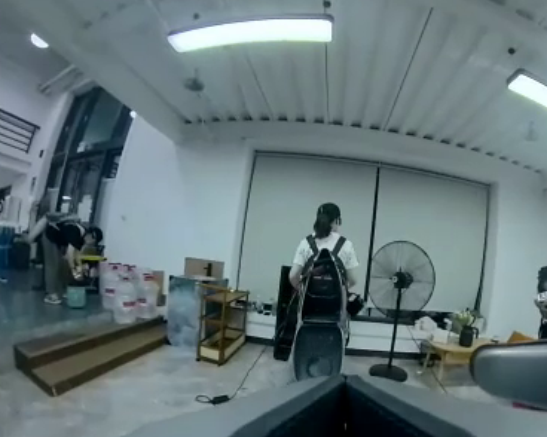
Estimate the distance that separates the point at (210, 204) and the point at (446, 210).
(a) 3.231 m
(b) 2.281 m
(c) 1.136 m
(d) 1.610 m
a

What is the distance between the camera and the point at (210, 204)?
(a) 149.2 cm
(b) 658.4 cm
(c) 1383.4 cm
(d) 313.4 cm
d

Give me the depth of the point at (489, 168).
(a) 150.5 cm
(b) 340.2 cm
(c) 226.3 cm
c

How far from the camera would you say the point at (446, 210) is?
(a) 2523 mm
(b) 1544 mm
a

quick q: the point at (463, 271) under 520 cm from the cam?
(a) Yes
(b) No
a

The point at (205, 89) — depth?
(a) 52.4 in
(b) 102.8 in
b

